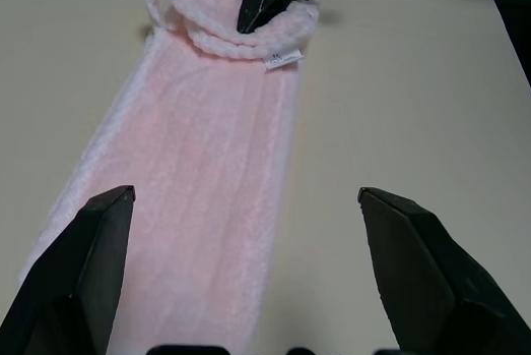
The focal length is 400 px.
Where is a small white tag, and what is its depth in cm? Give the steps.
Location: (273, 61)
Opposite edges: (265, 64), (300, 52)
Apparent size = √((300 - 265)² + (64 - 52)²) = 37 px
Actual size ≈ 2.7 cm
Distance = focal length × actual size / apparent size = 400 × 2.7 / 37 = 29.2 cm
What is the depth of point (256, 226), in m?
0.212
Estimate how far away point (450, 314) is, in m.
0.073
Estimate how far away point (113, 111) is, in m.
0.268
